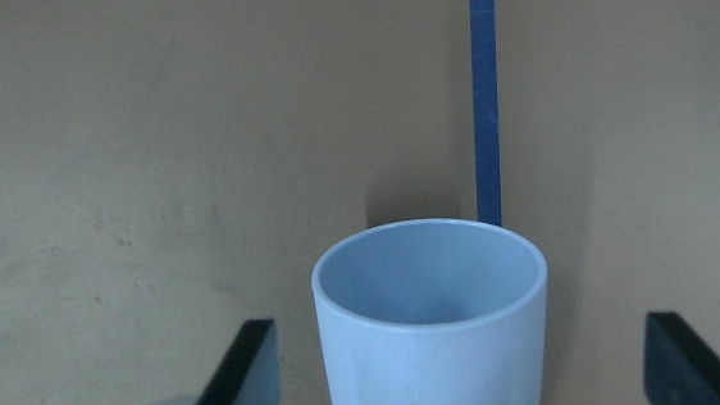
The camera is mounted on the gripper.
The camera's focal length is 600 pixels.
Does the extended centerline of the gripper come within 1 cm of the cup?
no
